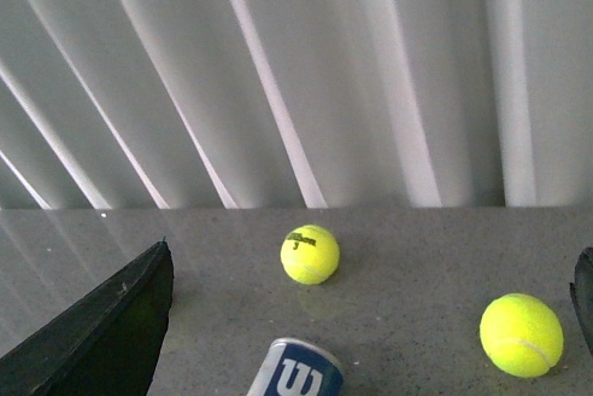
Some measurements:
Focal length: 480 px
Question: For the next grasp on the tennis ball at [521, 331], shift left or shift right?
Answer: right

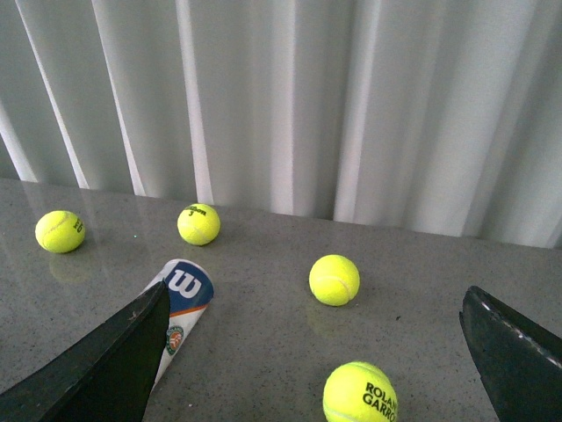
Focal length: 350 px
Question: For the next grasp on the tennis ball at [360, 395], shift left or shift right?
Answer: right

